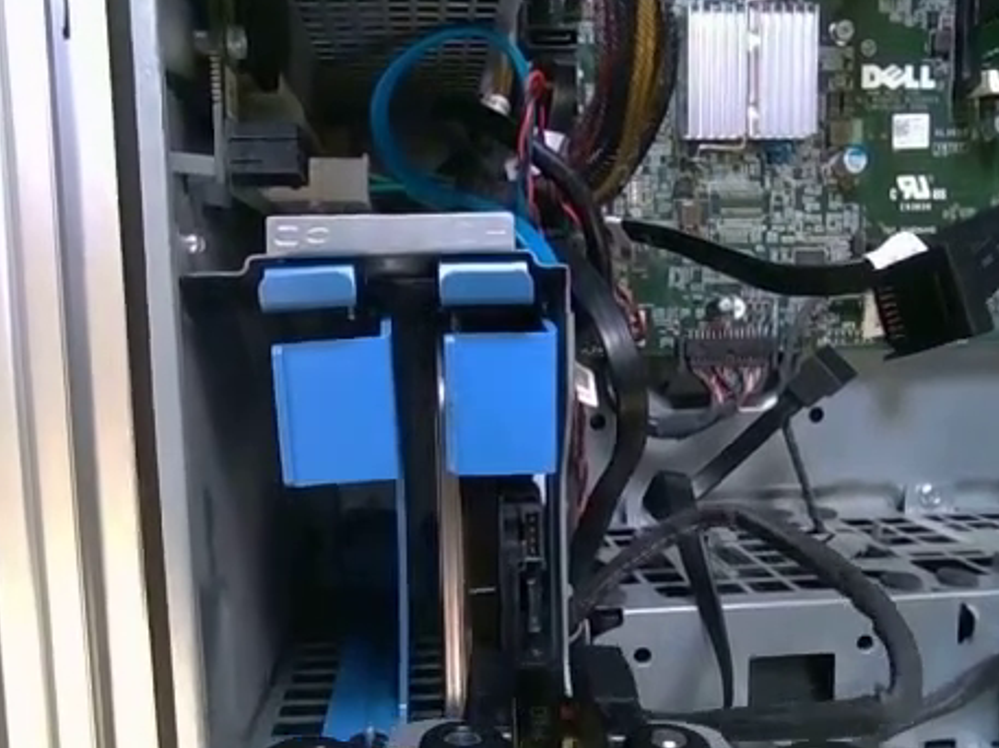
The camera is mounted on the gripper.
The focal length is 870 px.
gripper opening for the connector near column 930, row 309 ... 0.013 m.
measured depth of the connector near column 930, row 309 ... 0.125 m.
